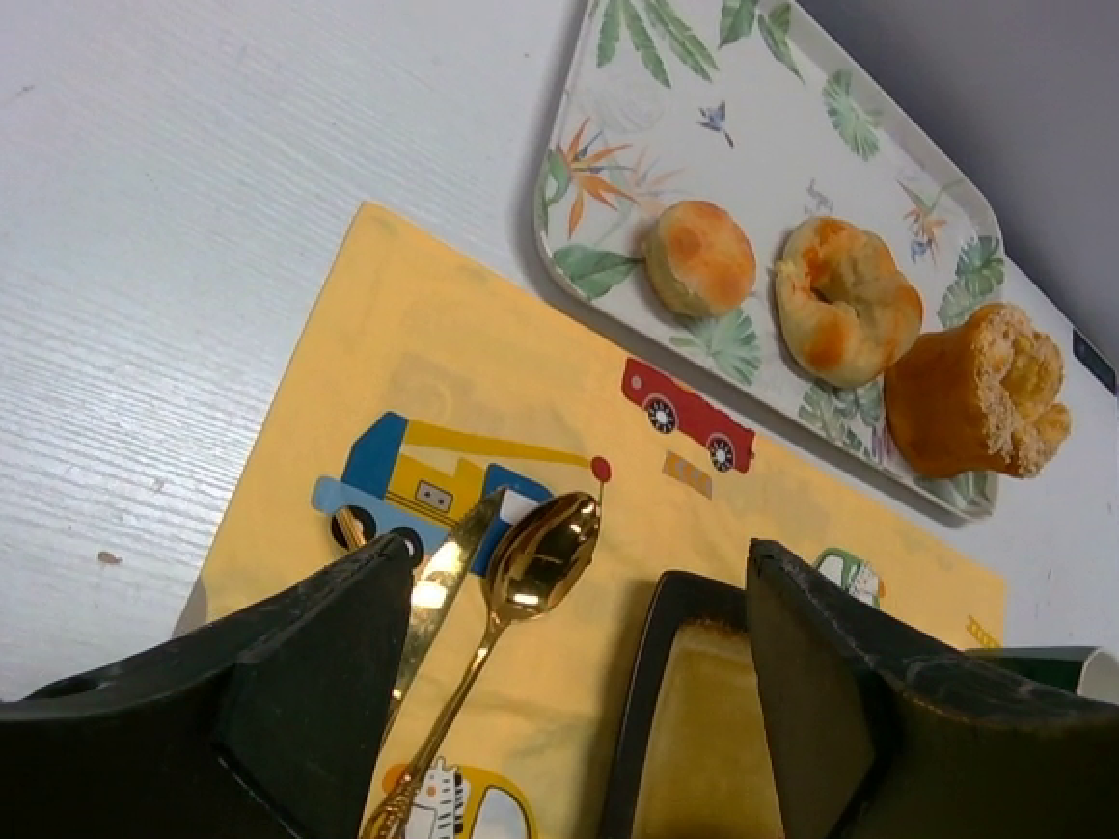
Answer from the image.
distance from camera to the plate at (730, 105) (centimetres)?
49.0 cm.

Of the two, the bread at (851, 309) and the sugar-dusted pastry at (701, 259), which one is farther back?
I'd go with the bread.

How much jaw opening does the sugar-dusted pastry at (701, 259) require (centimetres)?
My estimate is 5.9 cm.

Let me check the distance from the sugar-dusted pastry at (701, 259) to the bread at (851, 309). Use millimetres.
Around 133 mm.

